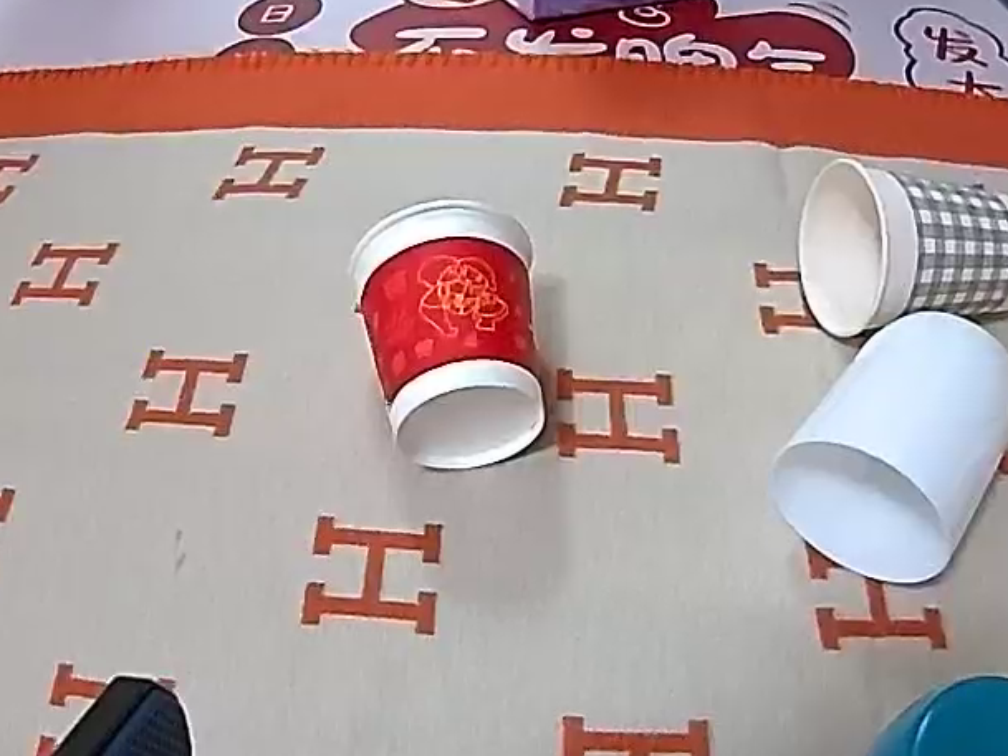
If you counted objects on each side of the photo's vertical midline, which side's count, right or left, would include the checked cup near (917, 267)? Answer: right
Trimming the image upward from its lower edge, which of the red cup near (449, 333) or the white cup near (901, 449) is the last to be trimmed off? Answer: the red cup
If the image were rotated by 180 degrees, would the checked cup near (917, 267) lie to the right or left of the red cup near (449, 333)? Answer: left
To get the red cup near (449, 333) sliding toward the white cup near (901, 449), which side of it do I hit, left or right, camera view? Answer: left
